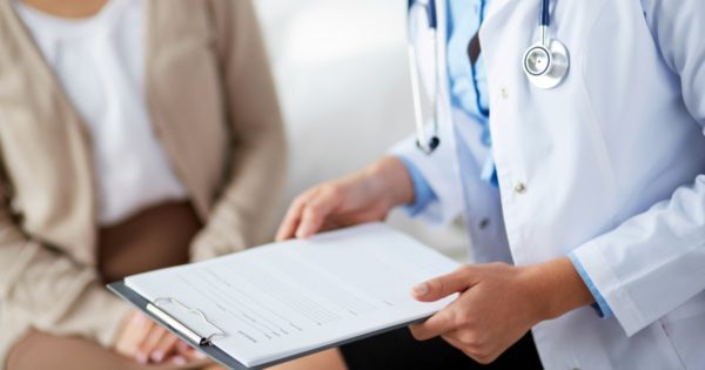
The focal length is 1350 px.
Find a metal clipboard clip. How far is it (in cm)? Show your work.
Pixel: (183, 327)
Endpoints: (148, 303), (222, 337)
Apparent size = √((222 - 148)² + (337 - 303)²) = 81 px
Actual size ≈ 9.5 cm
Distance from the camera = focal length · actual size / apparent size = 1350 · 9.5 / 81 = 158.3 cm
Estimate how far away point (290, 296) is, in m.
1.661
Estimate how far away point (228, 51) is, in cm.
224.9
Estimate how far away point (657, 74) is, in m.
1.626
